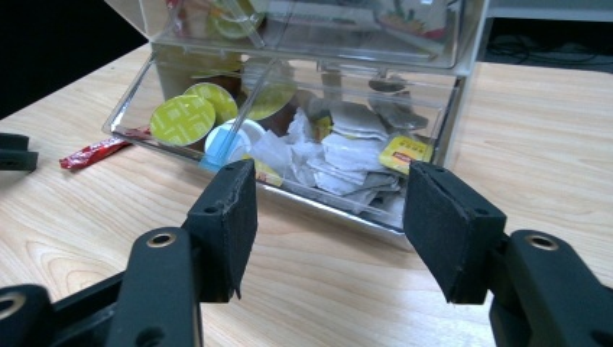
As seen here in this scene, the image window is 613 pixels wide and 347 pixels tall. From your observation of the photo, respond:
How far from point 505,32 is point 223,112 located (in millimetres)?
2163

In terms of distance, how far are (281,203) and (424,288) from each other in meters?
0.137

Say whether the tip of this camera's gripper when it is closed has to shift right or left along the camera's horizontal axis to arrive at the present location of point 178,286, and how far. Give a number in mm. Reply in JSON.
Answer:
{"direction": "left", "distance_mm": 31}

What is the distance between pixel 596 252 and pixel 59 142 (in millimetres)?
587

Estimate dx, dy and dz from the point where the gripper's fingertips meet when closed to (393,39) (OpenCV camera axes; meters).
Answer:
(0.045, -0.088, 0.079)

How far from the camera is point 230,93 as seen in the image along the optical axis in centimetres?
28.6

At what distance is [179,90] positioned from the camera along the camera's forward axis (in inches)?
11.45

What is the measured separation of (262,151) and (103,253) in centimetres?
18.0

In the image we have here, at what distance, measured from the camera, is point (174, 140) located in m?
0.244

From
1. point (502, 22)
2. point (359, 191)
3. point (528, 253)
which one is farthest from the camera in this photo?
point (502, 22)

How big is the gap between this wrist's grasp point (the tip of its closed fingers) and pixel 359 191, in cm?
9.7

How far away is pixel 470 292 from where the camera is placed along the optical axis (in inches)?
2.91

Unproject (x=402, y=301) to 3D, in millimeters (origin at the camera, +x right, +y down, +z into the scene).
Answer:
(65, 86, 210)

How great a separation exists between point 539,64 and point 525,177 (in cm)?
174.0

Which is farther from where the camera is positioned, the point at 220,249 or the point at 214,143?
the point at 214,143

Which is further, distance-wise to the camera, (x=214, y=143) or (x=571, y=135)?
(x=571, y=135)

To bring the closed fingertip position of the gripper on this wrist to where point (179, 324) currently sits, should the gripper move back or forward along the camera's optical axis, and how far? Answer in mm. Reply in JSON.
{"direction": "back", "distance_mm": 65}

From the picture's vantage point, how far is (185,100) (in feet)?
0.870

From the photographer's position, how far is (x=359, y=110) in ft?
0.788

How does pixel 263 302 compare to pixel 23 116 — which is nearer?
pixel 263 302

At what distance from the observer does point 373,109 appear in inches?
9.45

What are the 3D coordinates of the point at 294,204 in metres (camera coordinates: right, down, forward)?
(-0.010, 0.028, 0.279)

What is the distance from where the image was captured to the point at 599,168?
26.7 centimetres

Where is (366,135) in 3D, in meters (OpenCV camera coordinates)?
(0.043, -0.027, 0.223)

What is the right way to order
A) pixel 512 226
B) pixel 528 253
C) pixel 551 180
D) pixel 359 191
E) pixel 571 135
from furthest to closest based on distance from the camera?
pixel 571 135
pixel 551 180
pixel 512 226
pixel 359 191
pixel 528 253

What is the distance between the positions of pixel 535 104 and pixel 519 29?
6.343 ft

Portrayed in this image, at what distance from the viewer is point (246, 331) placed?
211 mm
